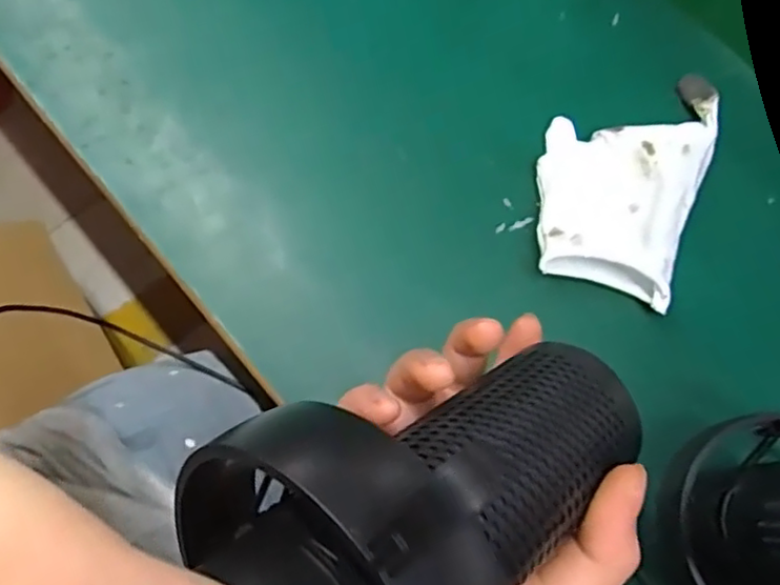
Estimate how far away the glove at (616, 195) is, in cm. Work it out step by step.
Opposite edges: (704, 78), (544, 273)
Actual size ≈ 14.3 cm
Apparent size = √((704 - 544)² + (273 - 78)²) = 252 px
Focal length ≈ 670 px
Depth = focal length × actual size / apparent size = 670 × 14.3 / 252 = 38.0 cm
